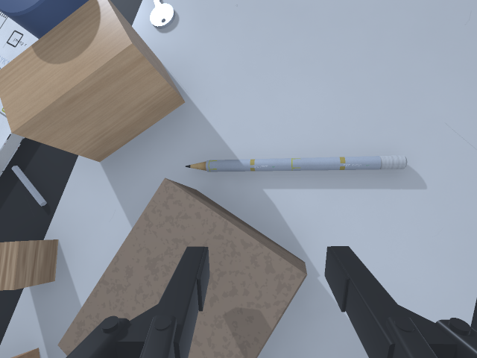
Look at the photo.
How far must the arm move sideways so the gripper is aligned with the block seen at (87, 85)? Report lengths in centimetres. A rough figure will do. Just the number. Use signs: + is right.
-10
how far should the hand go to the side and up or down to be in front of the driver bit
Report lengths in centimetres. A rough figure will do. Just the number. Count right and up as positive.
(-20, +0)
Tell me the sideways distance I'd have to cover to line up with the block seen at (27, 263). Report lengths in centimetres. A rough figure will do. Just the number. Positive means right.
-17
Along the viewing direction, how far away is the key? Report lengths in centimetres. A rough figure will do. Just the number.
23
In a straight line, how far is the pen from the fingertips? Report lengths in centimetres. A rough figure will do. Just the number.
8
